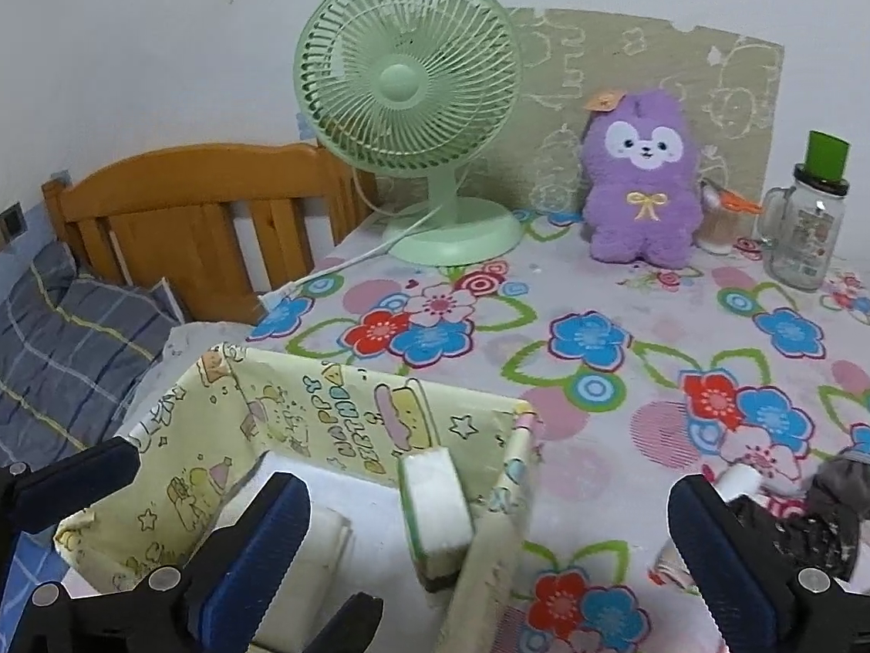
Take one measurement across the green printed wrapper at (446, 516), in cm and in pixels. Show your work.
Real size ≈ 2.8 cm
Edge pixels: (405, 525), (469, 512)
Apparent size = √((469 - 405)² + (525 - 512)²) = 65 px
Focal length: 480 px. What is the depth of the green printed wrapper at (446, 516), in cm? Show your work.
Distance = focal length × real size / apparent size = 480 × 2.8 / 65 = 20.7 cm
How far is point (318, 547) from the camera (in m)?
0.234
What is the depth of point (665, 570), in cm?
23.3
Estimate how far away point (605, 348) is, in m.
0.406
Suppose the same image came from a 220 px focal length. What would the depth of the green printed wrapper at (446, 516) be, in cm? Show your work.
Distance = focal length × real size / apparent size = 220 × 2.8 / 65 = 9.5 cm
